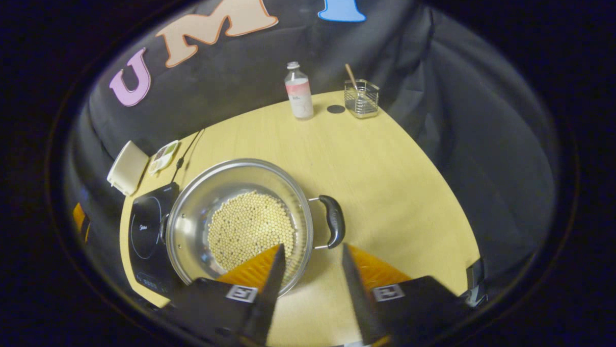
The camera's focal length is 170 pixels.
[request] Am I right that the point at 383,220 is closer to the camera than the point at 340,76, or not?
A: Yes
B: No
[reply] A
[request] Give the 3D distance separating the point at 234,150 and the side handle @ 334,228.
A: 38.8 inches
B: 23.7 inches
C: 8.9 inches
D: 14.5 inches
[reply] D
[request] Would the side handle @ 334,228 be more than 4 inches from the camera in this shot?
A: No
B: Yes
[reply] B
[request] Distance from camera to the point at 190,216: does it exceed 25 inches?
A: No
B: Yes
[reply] A
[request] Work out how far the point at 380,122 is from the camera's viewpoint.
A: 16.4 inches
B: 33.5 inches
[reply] A
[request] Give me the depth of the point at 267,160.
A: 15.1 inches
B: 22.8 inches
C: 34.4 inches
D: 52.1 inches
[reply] A
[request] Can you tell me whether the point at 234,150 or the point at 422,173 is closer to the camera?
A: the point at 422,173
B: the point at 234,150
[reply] A
